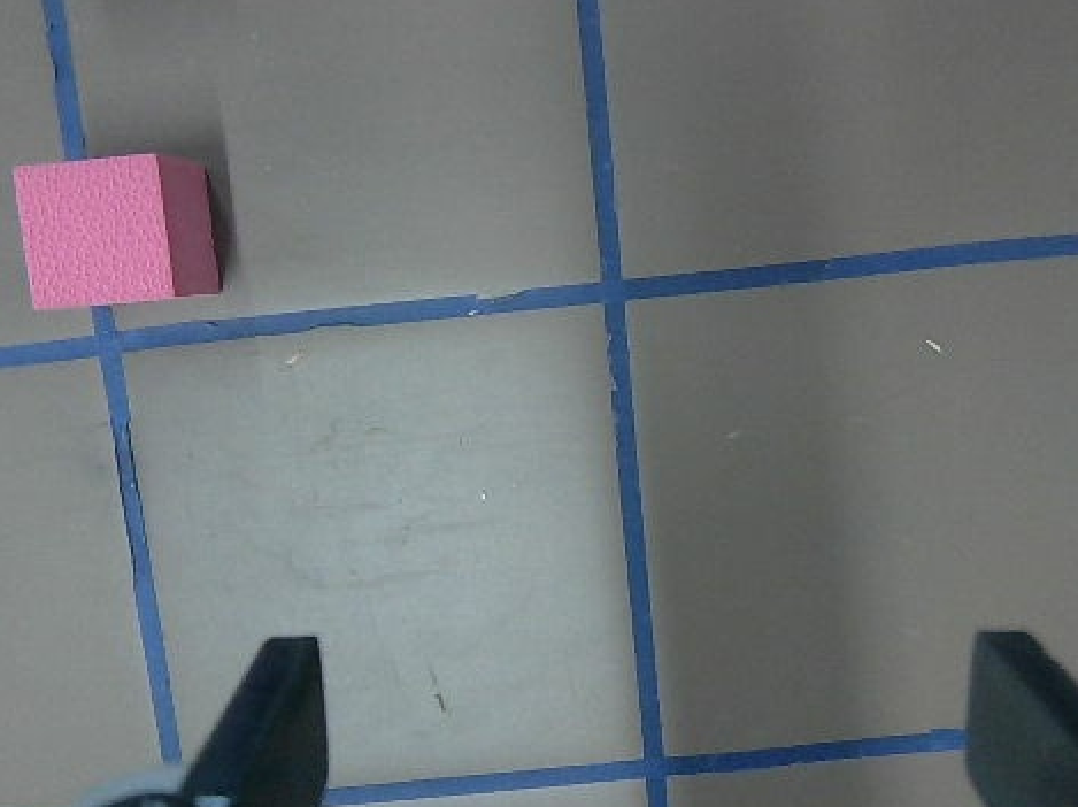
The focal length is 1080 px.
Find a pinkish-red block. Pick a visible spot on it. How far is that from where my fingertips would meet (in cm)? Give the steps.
Where the fingertips would meet: pixel (645, 652), depth ≈ 15.9 cm
Pinkish-red block: pixel (118, 228), depth ≈ 44.0 cm
Ahead = object depth − fingertip depth = 44.0 − 15.9 = 28.1 cm
Right of the fingertips ≈ -19.6 cm
Down from the fingertips ≈ -10.5 cm
Total distance = √(ahead² + right² + down²) = √(28.1² + (-19.6)² + (-10.5)²) = 35.8 cm
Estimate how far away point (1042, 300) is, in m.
0.500
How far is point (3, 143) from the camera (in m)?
0.495
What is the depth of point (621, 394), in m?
0.510
